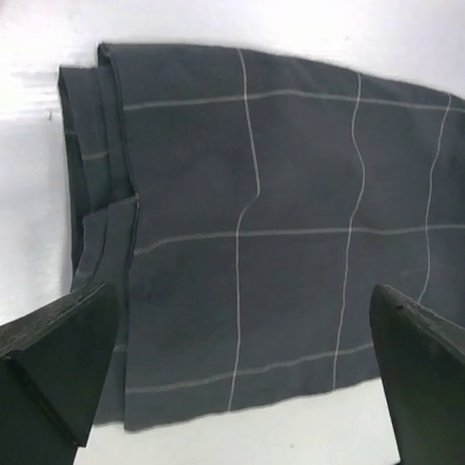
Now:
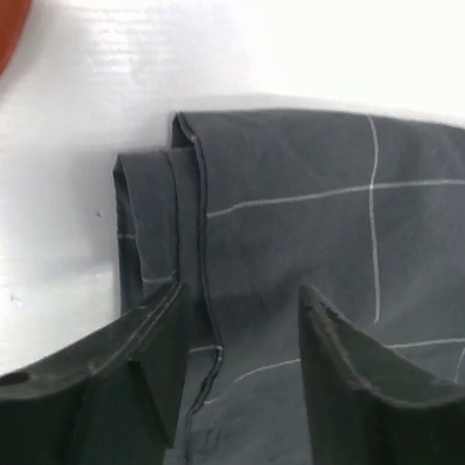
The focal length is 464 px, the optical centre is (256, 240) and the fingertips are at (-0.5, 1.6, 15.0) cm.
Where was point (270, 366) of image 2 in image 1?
[188, 237]
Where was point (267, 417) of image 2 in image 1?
[190, 280]
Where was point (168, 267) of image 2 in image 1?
[99, 145]
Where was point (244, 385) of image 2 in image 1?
[168, 251]
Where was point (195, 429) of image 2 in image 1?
[132, 285]
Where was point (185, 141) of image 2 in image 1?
[106, 61]
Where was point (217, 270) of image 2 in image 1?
[135, 151]
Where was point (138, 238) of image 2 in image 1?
[77, 125]
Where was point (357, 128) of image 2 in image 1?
[229, 56]
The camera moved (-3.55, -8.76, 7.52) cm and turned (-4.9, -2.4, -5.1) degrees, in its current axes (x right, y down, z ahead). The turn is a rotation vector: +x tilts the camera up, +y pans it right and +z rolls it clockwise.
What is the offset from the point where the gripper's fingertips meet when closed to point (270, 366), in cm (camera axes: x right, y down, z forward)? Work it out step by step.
In image 1: (188, 237)
Lens distortion: small
With the camera's turn undone = (188, 237) rotated by (4.9, 2.4, 5.1) degrees = (210, 192)
Shift in y = 192 − 366 = -174 px
Pixels from centre = 192 − 240 = -48 px
Depth = (focal length × move down − pixels from centre × move ahead) / shift = (464 × (-8.76) − (-48) × 7.52) / (-174) = (-4064.64 − (-360.96)) / (-174) = -3703.68 / (-174) = 21.3 cm
Right of the camera = (x − centre x) × depth / focal length = (270 − 256) × 21.3 / 464 = 0.6 cm
Down from the camera = (y − centre y) × depth / focal length = (366 − 240) × 21.3 / 464 = 5.8 cm
Offset = (right, down, depth) − fingertips = (0.6, 5.8, 21.3) − (-0.5, 1.6, 15.0) = (1.1, 4.2, 6.3) cm
Is that point where the fingertips would close? no
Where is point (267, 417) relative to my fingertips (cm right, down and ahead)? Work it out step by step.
In image 1: (190, 280)
Lens distortion: small
With the camera's turn undone = (190, 280) rotated by (4.9, 2.4, 5.1) degrees = (208, 235)
Shift in y = 235 − 417 = -182 px
Pixels from centre = 235 − 240 = -5 px
Depth = (focal length × move down − pixels from centre × move ahead) / shift = (464 × (-8.76) − (-5) × 7.52) / (-182) = (-4064.64 − (-37.6)) / (-182) = -4027.04 / (-182) = 22.1 cm
Right of the camera = (x − centre x) × depth / focal length = (267 − 256) × 22.1 / 464 = 0.5 cm
Down from the camera = (y − centre y) × depth / focal length = (417 − 240) × 22.1 / 464 = 8.4 cm
Offset = (right, down, depth) − fingertips = (0.5, 8.4, 22.1) − (-0.5, 1.6, 15.0) = (1.0, 6.8, 7.1) cm
Is that point where the fingertips would close? no
